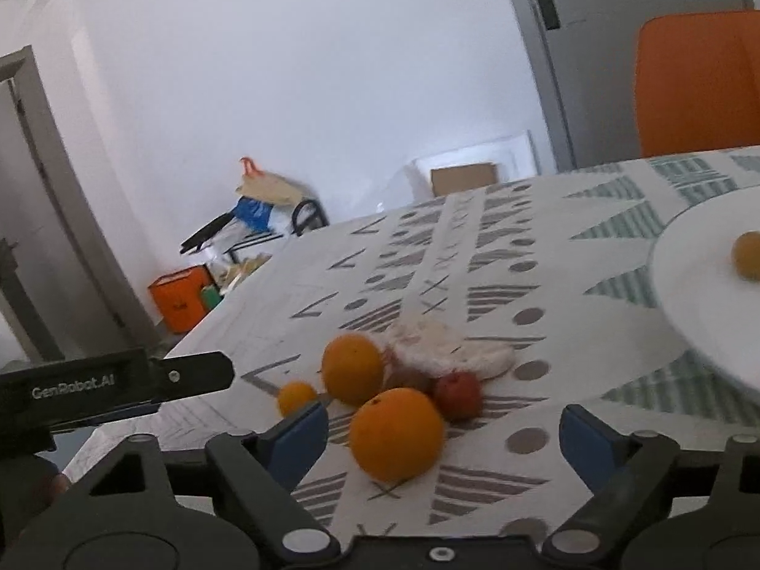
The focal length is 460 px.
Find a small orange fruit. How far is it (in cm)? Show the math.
Location: (396, 432)
Edge pixels: (374, 397), (420, 474)
Span in pixels = sqrt((420 - 374)^2 + (474 - 397)^2) = 90 px
True span: about 3.9 cm
Distance = focal length * true span / span in pixels = 460 * 3.9 / 90 = 19.9 cm
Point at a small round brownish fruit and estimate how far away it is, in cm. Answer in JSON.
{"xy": [751, 250], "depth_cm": 21.2}
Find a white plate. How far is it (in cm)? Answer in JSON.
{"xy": [744, 327], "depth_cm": 18.9}
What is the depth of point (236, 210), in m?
1.792
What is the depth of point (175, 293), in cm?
219.8
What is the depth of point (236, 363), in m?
0.328
